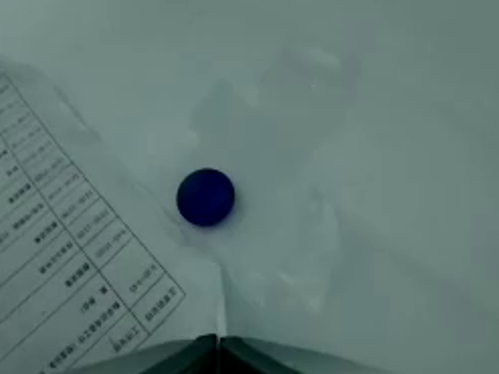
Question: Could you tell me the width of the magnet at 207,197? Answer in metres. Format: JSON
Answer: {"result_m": 0.032}

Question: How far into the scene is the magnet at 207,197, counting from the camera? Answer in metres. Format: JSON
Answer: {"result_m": 0.160}

